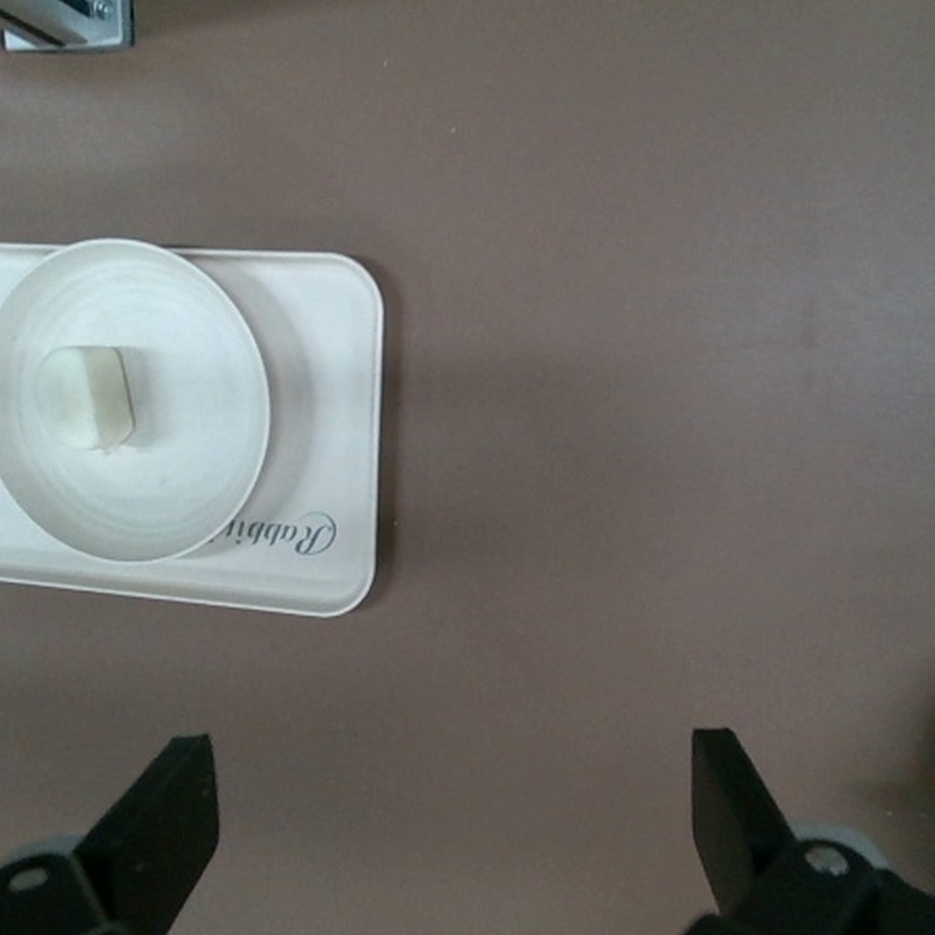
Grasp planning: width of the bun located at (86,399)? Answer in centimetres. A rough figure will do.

6 centimetres

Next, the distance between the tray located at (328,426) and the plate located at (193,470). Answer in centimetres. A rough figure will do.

10 centimetres

